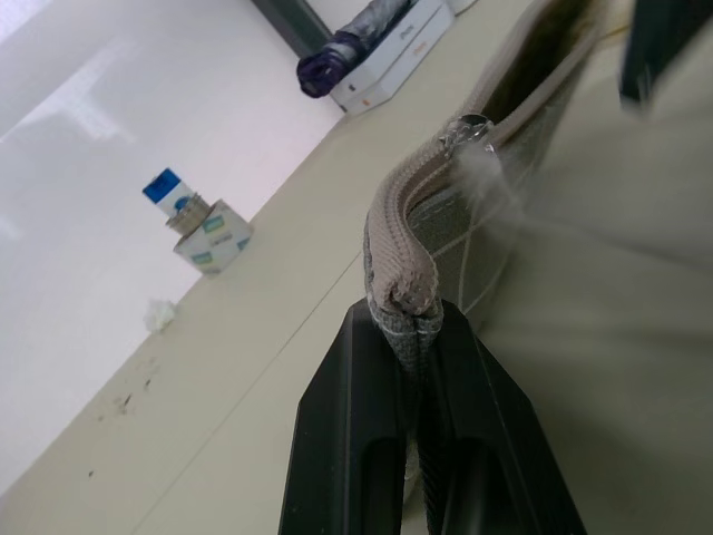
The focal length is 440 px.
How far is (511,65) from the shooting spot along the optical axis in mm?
118

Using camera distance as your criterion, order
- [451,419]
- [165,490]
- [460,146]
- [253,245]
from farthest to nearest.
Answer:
[253,245] → [165,490] → [460,146] → [451,419]

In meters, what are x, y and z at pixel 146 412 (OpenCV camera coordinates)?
(-0.192, 0.131, 0.400)

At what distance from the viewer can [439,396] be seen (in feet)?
0.209

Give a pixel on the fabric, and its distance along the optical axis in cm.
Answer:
(403, 293), 6.9 cm

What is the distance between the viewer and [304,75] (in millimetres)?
545

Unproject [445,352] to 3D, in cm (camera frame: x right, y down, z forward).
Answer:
(1.4, 1.3, 6.9)

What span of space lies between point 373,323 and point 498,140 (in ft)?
0.191

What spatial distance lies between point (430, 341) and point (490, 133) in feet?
0.186

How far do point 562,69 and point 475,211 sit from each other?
49mm

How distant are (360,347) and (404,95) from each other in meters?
0.499

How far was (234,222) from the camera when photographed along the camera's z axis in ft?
1.794

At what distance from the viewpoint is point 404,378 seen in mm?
71

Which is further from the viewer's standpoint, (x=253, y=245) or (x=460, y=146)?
(x=253, y=245)

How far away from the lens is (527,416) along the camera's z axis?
0.064 meters

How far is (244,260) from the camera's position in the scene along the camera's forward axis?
517mm

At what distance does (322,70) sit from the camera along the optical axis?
54.4cm

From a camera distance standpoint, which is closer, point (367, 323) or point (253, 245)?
point (367, 323)
